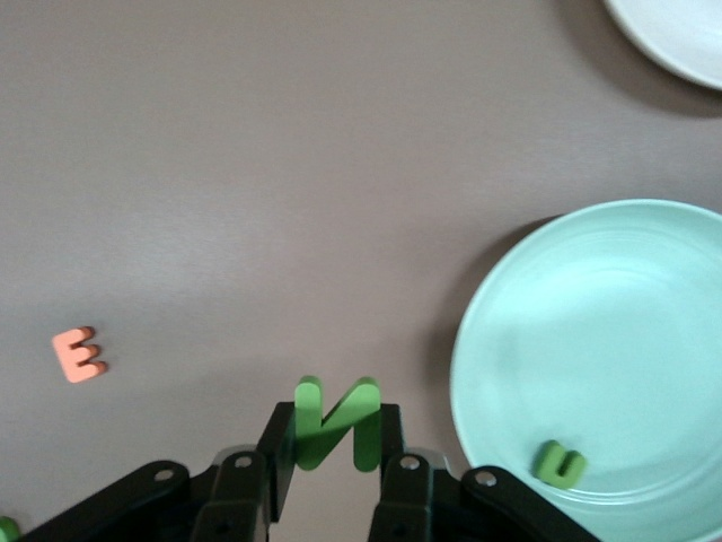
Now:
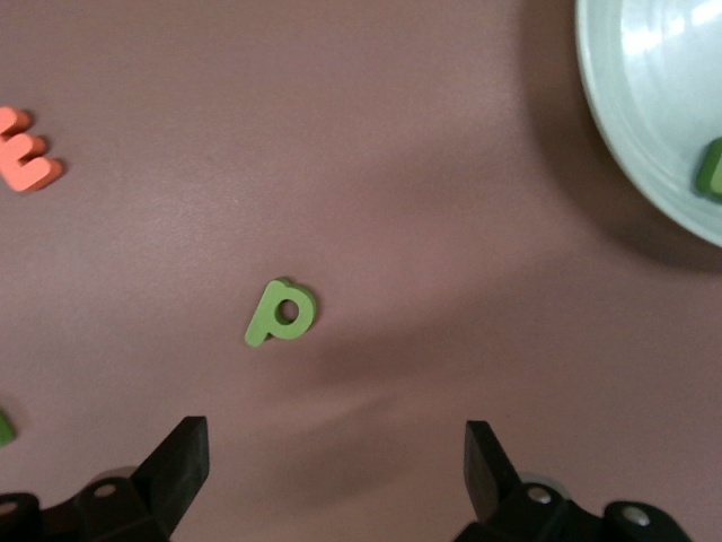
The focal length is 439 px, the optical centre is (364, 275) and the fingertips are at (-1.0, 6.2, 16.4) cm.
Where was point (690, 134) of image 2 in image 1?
[533, 432]
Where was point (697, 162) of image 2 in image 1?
[535, 453]
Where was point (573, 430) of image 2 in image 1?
out of view
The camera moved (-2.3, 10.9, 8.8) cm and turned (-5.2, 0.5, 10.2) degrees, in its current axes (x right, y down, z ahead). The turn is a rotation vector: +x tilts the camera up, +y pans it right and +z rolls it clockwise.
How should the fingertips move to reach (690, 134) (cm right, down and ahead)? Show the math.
Match in image 1: (533, 432)
Lens distortion: small
Without the rotation = (533, 432) rotated by (5.2, -0.5, -10.2) degrees = (545, 357)
Shift in y = 357 - 134 = 223 px
Pixels from centre = 357 - 275 = 82 px
Depth = (focal length · move down - pixels from centre · move ahead) / shift = (439 · 10.9 - 82 · 8.8) / 223 = (4785.1 - 721.6) / 223 = 4063.5 / 223 = 18.2 cm
Right of the camera ≈ 13.7 cm
Down from the camera ≈ -6.0 cm
Offset = (right, down, depth) - fingertips = (13.7, -6.0, 18.2) - (-1.0, 6.2, 16.4) = (14.7, -12.2, 1.8) cm
Between the fingers? no
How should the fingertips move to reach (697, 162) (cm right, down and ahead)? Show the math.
Match in image 1: (535, 453)
Lens distortion: small
Without the rotation = (535, 453) rotated by (5.2, -0.5, -10.2) degrees = (550, 377)
Shift in y = 377 - 162 = 215 px
Pixels from centre = 377 - 275 = 102 px
Depth = (focal length · move down - pixels from centre · move ahead) / shift = (439 · 10.9 - 102 · 8.8) / 215 = (4785.1 - 897.6) / 215 = 3887.5 / 215 = 18.1 cm
Right of the camera ≈ 13.9 cm
Down from the camera ≈ -4.8 cm
Offset = (right, down, depth) - fingertips = (13.9, -4.8, 18.1) - (-1.0, 6.2, 16.4) = (14.9, -11.0, 1.7) cm
Between the fingers? no
